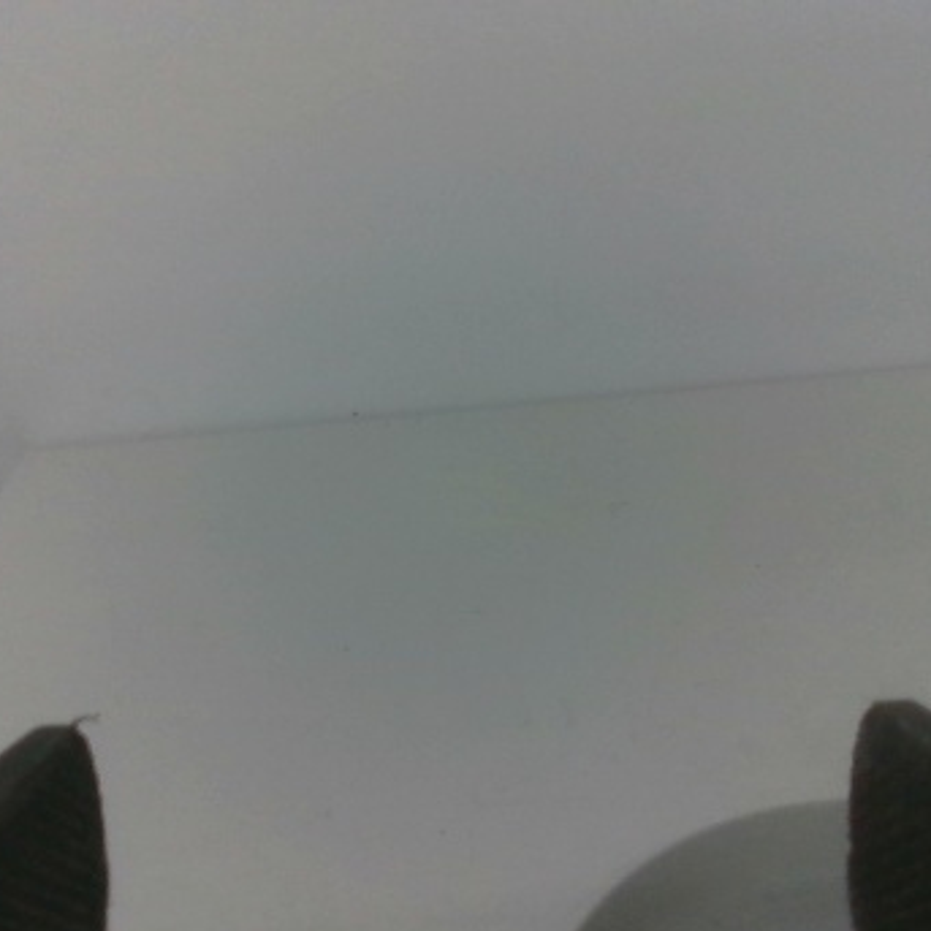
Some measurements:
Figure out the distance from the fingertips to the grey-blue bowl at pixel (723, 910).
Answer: 0.245 m
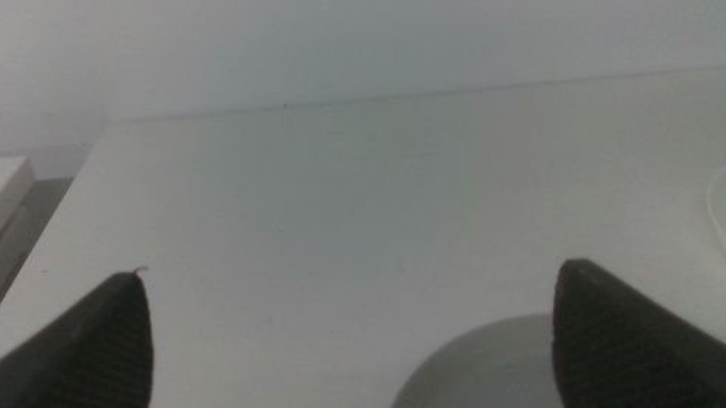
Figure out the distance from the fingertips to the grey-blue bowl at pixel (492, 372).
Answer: 0.246 m
